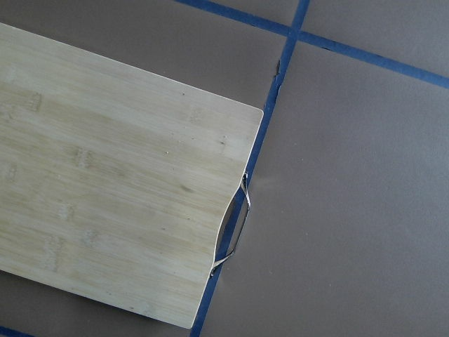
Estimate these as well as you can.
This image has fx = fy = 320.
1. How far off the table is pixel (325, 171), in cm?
Roughly 0.0 cm
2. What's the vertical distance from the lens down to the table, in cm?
Roughly 34.1 cm
